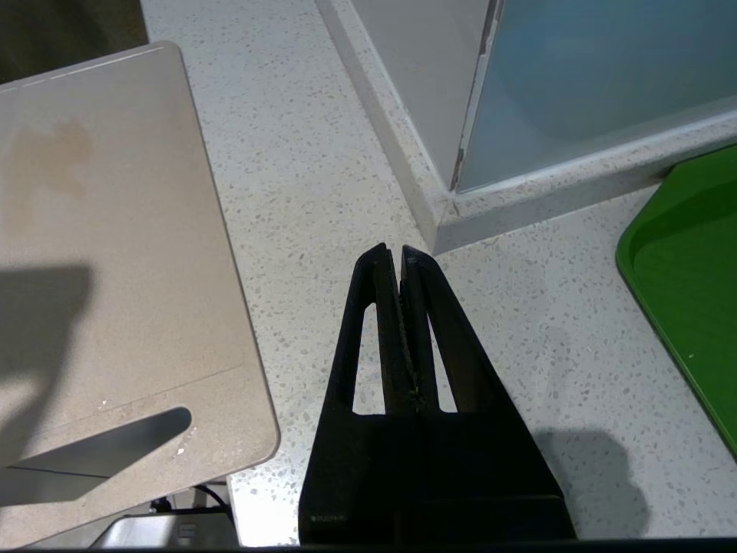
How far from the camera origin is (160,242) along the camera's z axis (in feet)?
1.15

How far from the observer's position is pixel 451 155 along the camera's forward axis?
0.30 m

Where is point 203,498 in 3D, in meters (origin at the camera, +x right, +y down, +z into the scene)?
(-0.096, 0.130, 0.284)

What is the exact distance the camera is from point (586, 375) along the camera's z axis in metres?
0.31

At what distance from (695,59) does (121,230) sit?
1.287 feet

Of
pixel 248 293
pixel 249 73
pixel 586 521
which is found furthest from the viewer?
pixel 249 73

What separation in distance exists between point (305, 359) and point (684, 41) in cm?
28.9

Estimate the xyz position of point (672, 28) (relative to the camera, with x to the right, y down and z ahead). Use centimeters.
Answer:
(16.4, -13.5, 27.3)

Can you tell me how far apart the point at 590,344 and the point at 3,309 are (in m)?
0.39

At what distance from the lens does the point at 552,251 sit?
1.143 feet

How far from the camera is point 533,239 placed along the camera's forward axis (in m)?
0.35

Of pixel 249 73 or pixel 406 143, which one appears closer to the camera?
pixel 406 143

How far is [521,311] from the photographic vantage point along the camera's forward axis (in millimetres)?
329

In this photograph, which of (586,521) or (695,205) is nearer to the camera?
(586,521)

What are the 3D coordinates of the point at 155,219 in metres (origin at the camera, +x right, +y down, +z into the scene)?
(-0.158, -0.042, 0.360)

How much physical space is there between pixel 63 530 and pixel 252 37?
16.41 inches

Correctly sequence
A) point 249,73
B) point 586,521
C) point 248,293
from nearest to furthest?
point 586,521 < point 248,293 < point 249,73

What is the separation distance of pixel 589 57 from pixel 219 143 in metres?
0.27

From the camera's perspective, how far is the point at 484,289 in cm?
33.7

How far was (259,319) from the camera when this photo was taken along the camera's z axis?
32.7 cm

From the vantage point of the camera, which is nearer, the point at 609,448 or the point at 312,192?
the point at 609,448

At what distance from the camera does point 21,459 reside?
0.29 meters

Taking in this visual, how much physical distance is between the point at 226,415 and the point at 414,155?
207 mm
